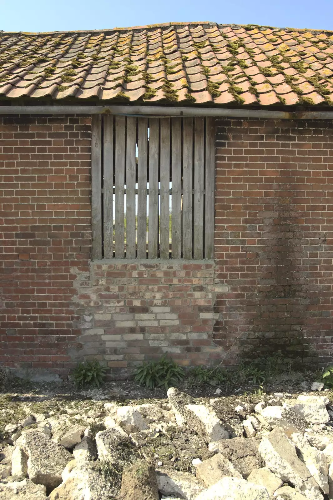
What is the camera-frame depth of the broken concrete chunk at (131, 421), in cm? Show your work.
Edges: (115, 420), (144, 420)
True size across the view ≈ 27.3 cm
Size in the image = 144 - 115 = 29 px
Focal length ≈ 350 px
Depth = focal length × true size / size in the image = 350 × 27.3 / 29 = 329.5 cm
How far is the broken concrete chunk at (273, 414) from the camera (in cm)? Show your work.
Edges: (259, 413), (282, 413)
True size across the view ≈ 22.4 cm
Size in the image = 282 - 259 = 23 px
Depth = focal length × true size / size in the image = 350 × 22.4 / 23 = 340.9 cm
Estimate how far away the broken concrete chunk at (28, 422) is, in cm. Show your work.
Edges: (21, 424), (35, 418)
True size across the view ≈ 15.2 cm
Size in the image = √((35 - 21)² + (424 - 418)²) = 15 px
Depth = focal length × true size / size in the image = 350 × 15.2 / 15 = 354.7 cm
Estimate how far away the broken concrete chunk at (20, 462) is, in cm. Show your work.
Edges: (18, 446), (19, 478)
True size across the view ≈ 25.7 cm
Size in the image = √((19 - 18)² + (478 - 446)²) = 32 px
Depth = focal length × true size / size in the image = 350 × 25.7 / 32 = 281.1 cm
